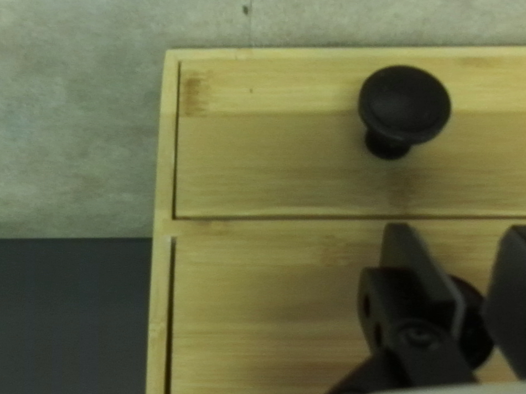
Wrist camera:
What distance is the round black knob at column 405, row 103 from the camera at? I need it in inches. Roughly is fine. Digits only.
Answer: 8
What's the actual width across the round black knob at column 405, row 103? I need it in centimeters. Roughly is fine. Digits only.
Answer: 3
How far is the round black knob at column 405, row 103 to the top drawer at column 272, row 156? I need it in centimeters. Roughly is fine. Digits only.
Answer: 5
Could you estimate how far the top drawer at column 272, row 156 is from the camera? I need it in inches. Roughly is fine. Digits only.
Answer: 8
